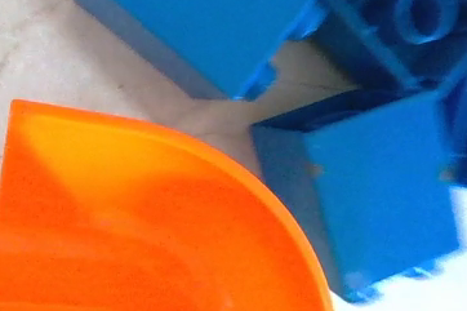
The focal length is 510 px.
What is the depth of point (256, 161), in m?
0.134
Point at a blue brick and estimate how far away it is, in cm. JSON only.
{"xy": [357, 160], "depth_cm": 10.6}
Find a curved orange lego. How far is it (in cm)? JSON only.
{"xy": [130, 227], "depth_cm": 8.5}
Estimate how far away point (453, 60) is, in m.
0.118
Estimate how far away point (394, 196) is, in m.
0.108
